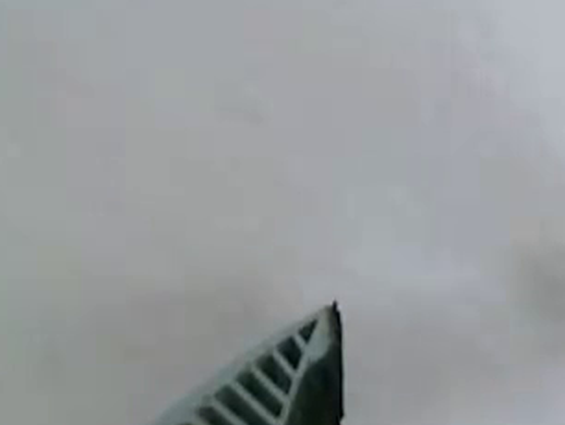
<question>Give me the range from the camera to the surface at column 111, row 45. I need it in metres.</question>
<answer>Approx. 0.135 m.</answer>
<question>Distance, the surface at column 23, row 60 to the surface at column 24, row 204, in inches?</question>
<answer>Approx. 0.9 in.</answer>
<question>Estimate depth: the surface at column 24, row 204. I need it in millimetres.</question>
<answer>Approx. 145 mm.</answer>
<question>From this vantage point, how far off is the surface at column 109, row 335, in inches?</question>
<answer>Approx. 5.8 in.</answer>
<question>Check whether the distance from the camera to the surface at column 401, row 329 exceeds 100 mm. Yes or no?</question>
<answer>Yes.</answer>
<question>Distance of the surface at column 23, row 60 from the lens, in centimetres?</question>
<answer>Approx. 13.9 cm.</answer>
